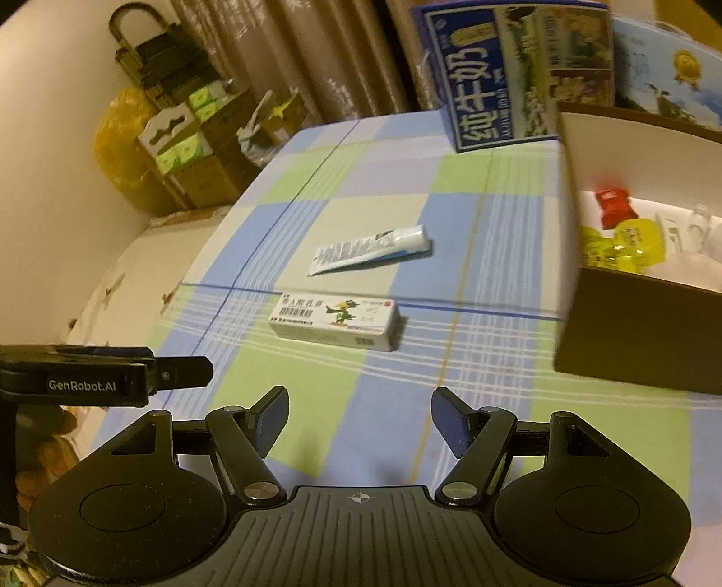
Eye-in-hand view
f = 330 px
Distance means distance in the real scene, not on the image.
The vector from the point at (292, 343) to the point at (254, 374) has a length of 5.2 centimetres.
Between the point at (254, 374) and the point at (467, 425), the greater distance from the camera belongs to the point at (254, 374).
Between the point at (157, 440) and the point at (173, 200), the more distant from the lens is the point at (173, 200).
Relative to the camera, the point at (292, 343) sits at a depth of 34.2 centimetres.
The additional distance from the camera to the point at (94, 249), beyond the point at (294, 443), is 102.1 centimetres.
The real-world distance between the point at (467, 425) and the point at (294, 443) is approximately 21.1 centimetres.
